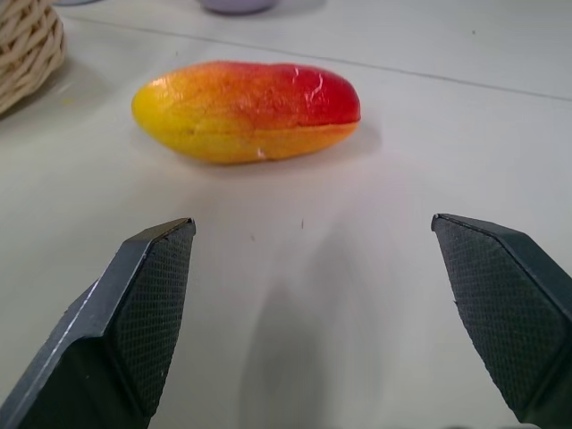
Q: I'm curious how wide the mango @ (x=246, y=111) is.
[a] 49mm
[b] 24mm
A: [a] 49mm
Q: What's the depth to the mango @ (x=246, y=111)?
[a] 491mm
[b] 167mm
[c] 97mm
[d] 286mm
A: [b] 167mm
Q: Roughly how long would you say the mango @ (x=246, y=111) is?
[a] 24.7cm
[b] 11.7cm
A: [b] 11.7cm
